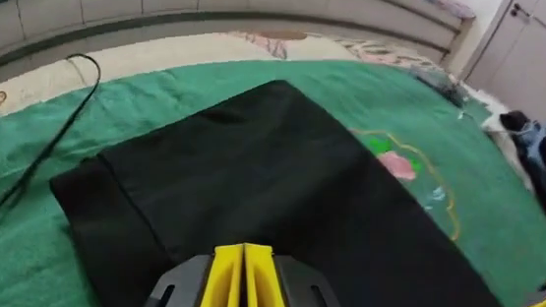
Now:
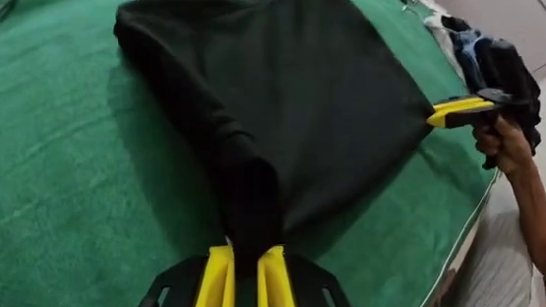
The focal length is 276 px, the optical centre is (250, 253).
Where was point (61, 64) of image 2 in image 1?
[68, 303]
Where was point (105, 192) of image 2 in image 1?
out of view
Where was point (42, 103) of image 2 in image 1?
out of view
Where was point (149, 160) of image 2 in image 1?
out of view
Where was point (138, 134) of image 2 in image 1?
out of view
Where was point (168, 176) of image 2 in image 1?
out of view
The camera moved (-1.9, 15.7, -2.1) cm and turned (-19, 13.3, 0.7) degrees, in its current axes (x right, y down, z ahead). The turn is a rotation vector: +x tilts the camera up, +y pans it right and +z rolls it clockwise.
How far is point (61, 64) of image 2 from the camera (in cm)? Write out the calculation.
Same point in image 1: (68, 303)
Lens distortion: too large to triangulate
Depth ≈ 18.3 cm
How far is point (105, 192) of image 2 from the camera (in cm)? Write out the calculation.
Same point in image 1: out of view, so can't triangulate
Depth ≈ 18.4 cm
